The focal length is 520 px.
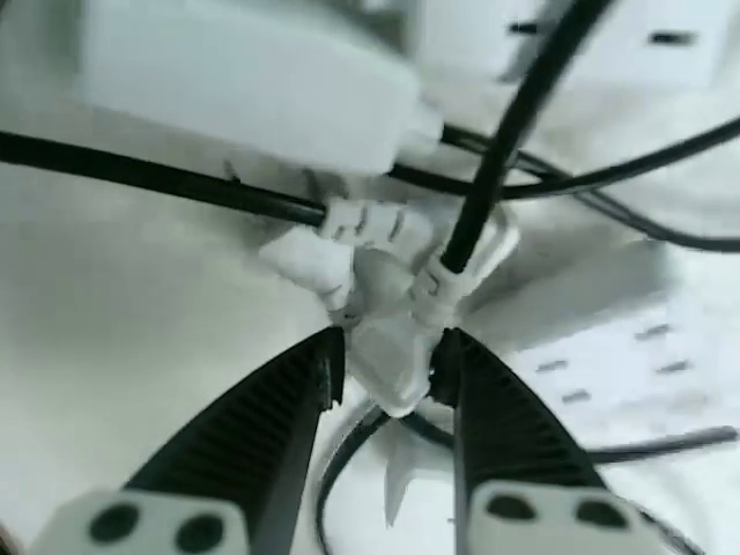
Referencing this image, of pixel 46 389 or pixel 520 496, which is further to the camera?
pixel 46 389

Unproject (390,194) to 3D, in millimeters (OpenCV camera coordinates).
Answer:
(6, -16, 111)

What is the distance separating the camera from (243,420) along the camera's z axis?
0.322 ft

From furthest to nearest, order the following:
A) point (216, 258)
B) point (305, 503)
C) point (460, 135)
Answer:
point (305, 503) > point (216, 258) > point (460, 135)

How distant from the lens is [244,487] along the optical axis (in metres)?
0.08

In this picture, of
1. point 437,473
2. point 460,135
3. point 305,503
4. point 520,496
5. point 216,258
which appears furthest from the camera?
point 305,503

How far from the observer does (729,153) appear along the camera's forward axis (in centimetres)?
10.3

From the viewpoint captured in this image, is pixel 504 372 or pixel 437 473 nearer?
pixel 504 372

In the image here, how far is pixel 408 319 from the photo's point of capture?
11.8 centimetres

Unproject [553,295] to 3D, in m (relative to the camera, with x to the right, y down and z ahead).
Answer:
(0.043, 0.006, 0.120)

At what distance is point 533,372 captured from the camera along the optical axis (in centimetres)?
12.4

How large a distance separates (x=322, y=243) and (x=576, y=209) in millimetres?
54

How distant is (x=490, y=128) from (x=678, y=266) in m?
0.05

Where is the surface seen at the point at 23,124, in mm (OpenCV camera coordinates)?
(-69, -29, 106)

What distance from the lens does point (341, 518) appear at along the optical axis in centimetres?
19.3

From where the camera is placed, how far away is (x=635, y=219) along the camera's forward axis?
10.9 centimetres

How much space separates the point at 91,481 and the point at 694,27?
208mm

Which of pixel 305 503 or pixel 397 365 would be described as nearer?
pixel 397 365

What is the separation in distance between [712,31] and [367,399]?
0.12 meters

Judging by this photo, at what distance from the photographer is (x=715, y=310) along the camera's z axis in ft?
0.41

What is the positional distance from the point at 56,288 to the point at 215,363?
4.4cm

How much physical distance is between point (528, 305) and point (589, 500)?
5.2cm

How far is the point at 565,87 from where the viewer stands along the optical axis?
0.316 feet
